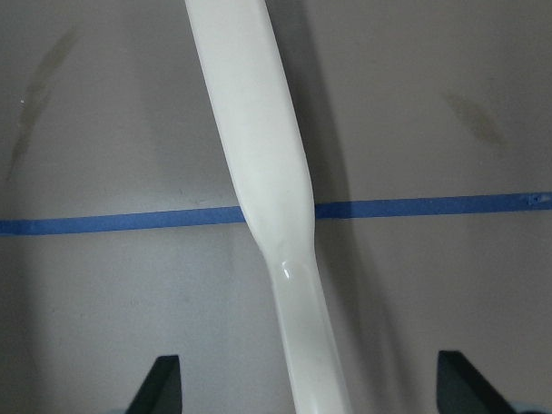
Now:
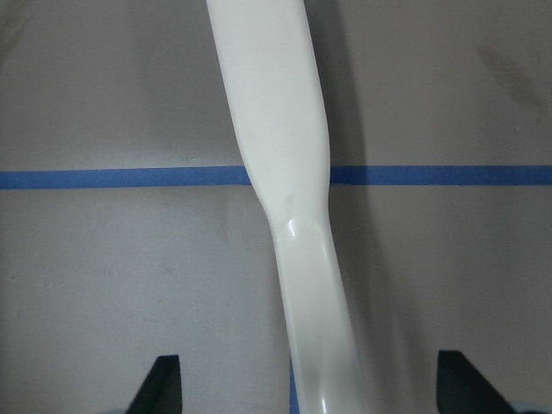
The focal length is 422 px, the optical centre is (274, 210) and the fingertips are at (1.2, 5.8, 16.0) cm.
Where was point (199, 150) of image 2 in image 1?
[206, 194]
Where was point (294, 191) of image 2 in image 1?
[285, 237]
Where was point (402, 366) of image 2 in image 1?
[391, 374]
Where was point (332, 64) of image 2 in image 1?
[316, 114]
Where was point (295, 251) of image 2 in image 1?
[288, 289]
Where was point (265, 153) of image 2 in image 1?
[259, 206]
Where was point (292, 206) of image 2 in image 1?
[284, 251]
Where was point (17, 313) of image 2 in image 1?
[59, 340]
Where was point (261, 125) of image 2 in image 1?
[255, 183]
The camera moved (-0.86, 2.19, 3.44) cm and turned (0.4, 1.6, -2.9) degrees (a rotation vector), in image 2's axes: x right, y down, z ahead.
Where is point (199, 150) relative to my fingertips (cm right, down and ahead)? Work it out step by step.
Match in image 1: (206, 194)
Lens distortion: small
Corrected for the turn = (206, 194) rotated by (-0.4, -1.6, 2.9) degrees = (195, 193)
Parallax in y = 193 - 150 = 43 px
Pixels from centre = 193 - 210 = -17 px
Depth = (focal length · move down - pixels from centre · move ahead) / parallax = (422 · 2.19 - (-17) · 3.44) / 43 = (924.18 - (-58.48)) / 43 = 982.66 / 43 = 22.9 cm
Right of the camera = (x - centre x) · depth / focal length = (199 - 274) · 22.9 / 422 = -4.1 cm
Down from the camera = (y - centre y) · depth / focal length = (150 - 210) · 22.9 / 422 = -3.3 cm
From the fingertips = (right, down, depth) - fingertips = (-4.1, -3.3, 22.9) - (1.2, 5.8, 16.0) = (-5.3, -9.1, 6.9) cm
Between the fingers? no
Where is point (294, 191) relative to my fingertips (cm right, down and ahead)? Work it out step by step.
Match in image 1: (285, 237)
Lens distortion: small
Corrected for the turn = (285, 237) rotated by (-0.4, -1.6, 2.9) degrees = (272, 240)
Parallax in y = 240 - 191 = 49 px
Pixels from centre = 240 - 210 = 30 px
Depth = (focal length · move down - pixels from centre · move ahead) / parallax = (422 · 2.19 - 30 · 3.44) / 49 = (924.18 - 103.2) / 49 = 820.98 / 49 = 16.8 cm
Right of the camera = (x - centre x) · depth / focal length = (294 - 274) · 16.8 / 422 = 0.8 cm
Down from the camera = (y - centre y) · depth / focal length = (191 - 210) · 16.8 / 422 = -0.8 cm
From the fingertips = (right, down, depth) - fingertips = (0.8, -0.8, 16.8) - (1.2, 5.8, 16.0) = (-0.4, -6.6, 0.8) cm
Between the fingers? no
